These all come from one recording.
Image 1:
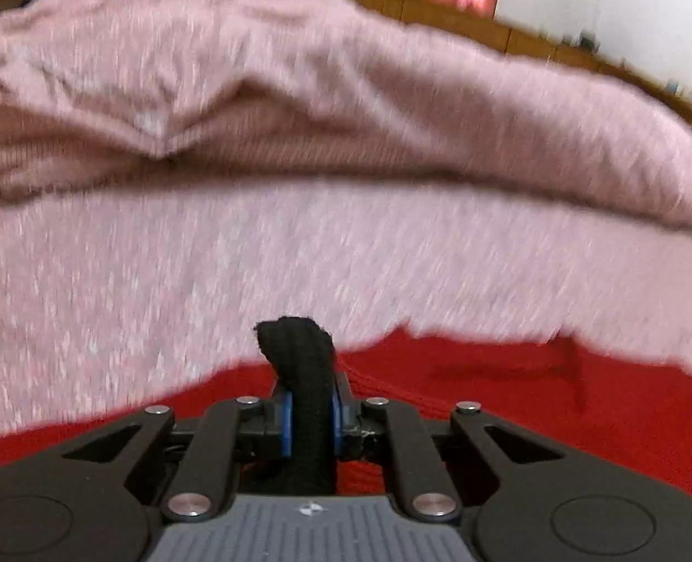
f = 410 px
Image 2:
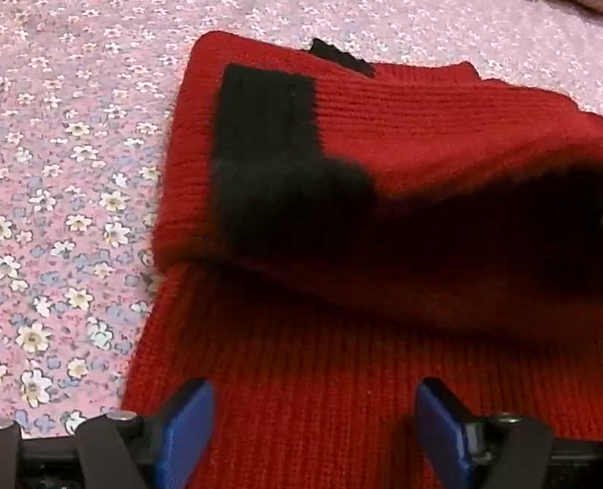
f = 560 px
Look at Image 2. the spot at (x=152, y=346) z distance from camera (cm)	15.7
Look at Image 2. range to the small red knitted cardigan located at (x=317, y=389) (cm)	15.7
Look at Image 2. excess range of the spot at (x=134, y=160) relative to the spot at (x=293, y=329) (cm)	6.9
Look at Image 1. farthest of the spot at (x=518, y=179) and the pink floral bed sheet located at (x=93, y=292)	spot at (x=518, y=179)
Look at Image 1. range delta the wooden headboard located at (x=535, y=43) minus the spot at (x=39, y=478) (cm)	178.3
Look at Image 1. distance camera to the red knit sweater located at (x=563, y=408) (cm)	24.8
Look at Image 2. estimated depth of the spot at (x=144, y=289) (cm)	19.0
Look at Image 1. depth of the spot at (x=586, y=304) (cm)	35.8
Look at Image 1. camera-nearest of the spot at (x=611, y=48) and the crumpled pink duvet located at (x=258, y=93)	crumpled pink duvet located at (x=258, y=93)
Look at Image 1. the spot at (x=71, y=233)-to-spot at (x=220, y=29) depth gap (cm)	12.1
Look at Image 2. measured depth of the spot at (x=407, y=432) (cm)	15.2
